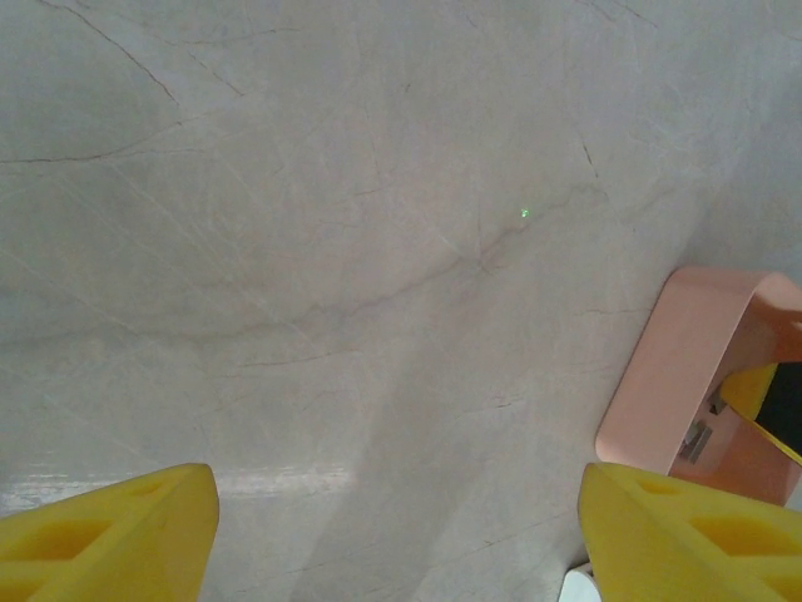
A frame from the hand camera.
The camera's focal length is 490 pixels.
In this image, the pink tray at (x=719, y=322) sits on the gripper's right.
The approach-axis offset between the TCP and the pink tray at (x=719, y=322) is 13 cm.
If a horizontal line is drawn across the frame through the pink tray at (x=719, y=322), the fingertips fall below it.
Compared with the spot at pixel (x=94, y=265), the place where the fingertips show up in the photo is lower.
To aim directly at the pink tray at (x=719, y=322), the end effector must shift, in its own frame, down.
